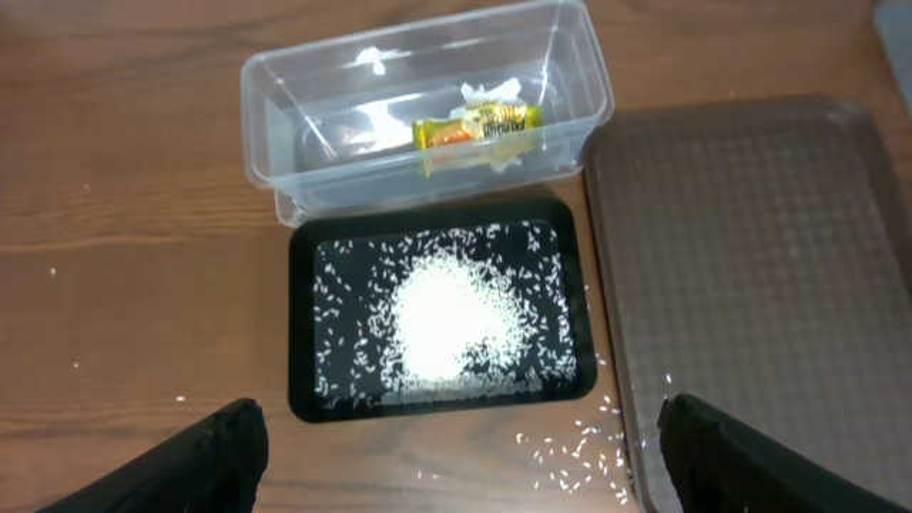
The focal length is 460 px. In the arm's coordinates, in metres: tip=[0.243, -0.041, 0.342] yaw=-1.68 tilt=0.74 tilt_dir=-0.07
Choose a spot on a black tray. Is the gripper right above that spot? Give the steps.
Black tray: pixel (365, 228)
Where the gripper would land: (469, 398)
Gap right in the picture ≈ -0.104 m
Gap up in the picture ≈ 0.160 m
Picture right, in the arm's axes = (cos(yaw), sin(yaw)) = (cos(-1.68), sin(-1.68)) = (-0.109, -0.994)
Picture up, in the arm's axes = (-sin(yaw), cos(yaw)) = (0.994, -0.109)
Move = gap right × picture right + gap up × picture up = -0.104 × (-0.109, -0.994) + 0.160 × (0.994, -0.109) = (0.170, 0.086) m
Target = tip + move = (0.243, -0.041) + (0.170, 0.086) = (0.413, 0.045) m
Length of the move = √(0.170² + 0.086²) = 0.191 m
Lined up (within 0.02 m)? 0.191 ≥ 0.02, so no
